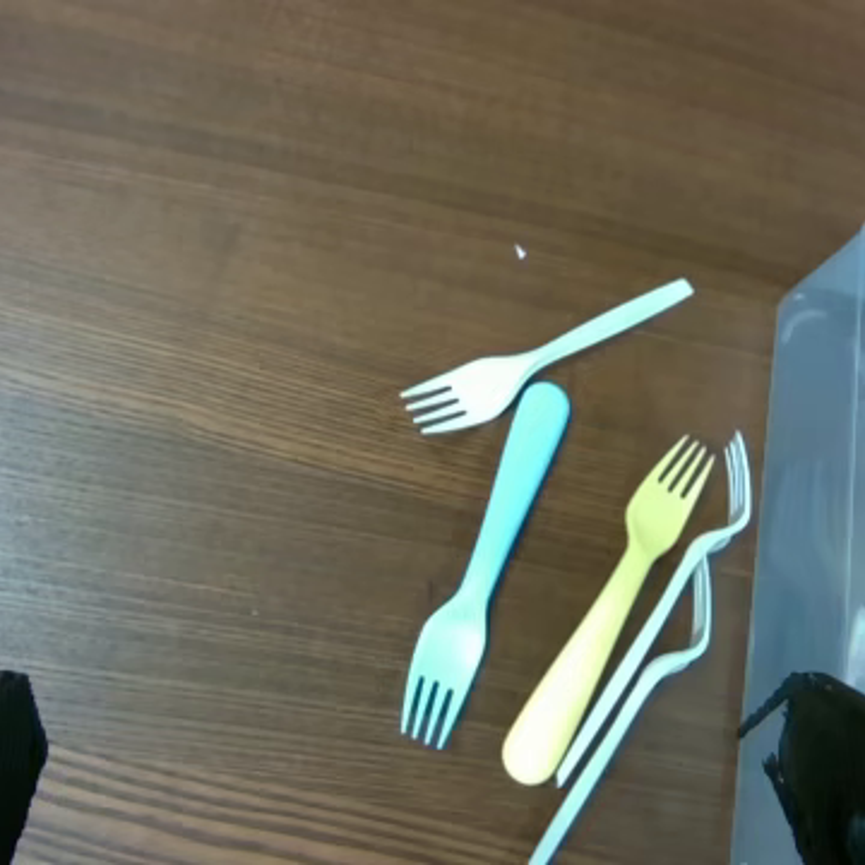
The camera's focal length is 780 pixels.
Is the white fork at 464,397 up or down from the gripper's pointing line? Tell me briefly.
Shift down.
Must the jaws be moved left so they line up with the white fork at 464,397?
No
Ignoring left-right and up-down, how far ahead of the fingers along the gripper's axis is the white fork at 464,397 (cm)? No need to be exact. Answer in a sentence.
Projected onto the approach axis, the distance from the fingertips to the white fork at 464,397 comes to 24 centimeters.
